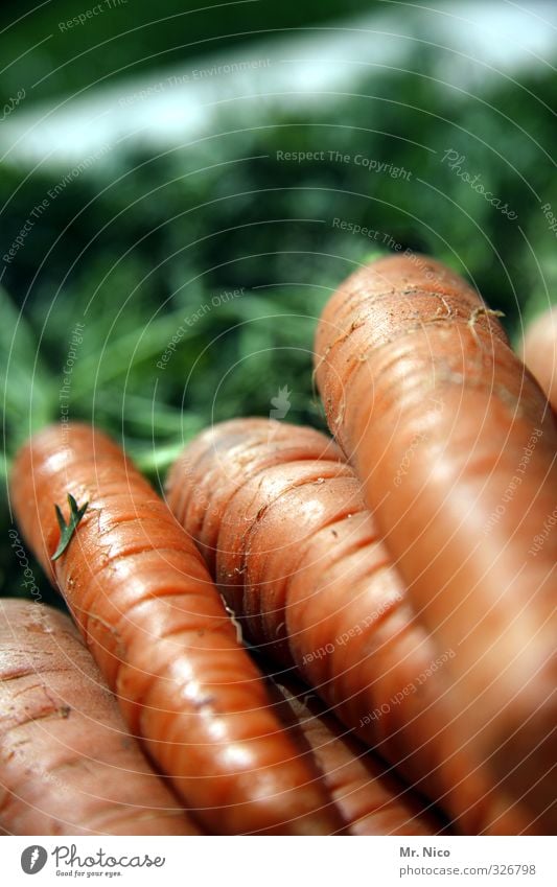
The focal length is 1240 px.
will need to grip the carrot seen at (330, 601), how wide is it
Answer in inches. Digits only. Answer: 1.2
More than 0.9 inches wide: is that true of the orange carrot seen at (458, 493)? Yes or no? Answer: Yes.
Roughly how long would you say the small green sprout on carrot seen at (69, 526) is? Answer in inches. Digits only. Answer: 0.6
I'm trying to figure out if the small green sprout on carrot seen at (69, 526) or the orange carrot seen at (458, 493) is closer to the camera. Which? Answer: orange carrot
